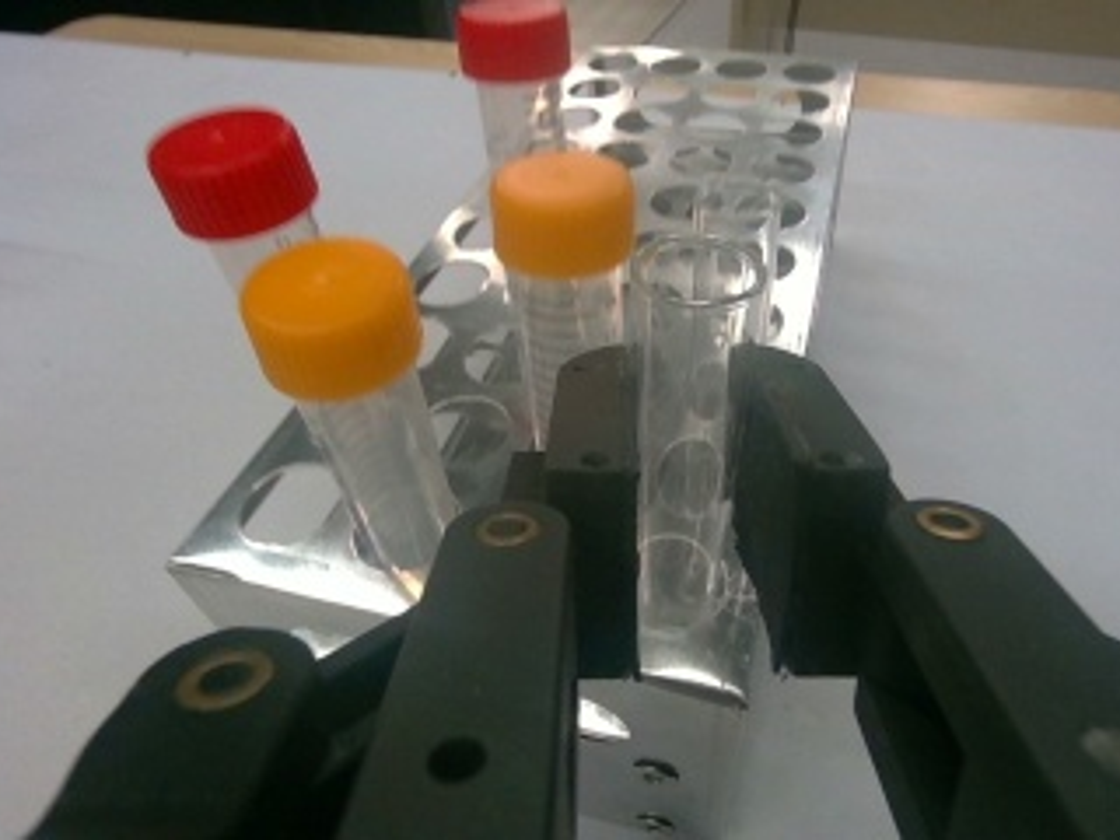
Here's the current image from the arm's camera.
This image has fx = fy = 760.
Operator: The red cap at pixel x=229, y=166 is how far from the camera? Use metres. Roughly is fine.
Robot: Roughly 0.10 metres.
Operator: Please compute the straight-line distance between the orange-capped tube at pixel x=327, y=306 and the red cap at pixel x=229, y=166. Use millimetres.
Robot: The distance is about 31 millimetres.
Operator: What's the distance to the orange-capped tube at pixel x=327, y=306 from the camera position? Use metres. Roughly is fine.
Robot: Estimated at 0.09 metres.
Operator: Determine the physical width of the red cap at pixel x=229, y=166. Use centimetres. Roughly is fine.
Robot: Probably around 2 centimetres.
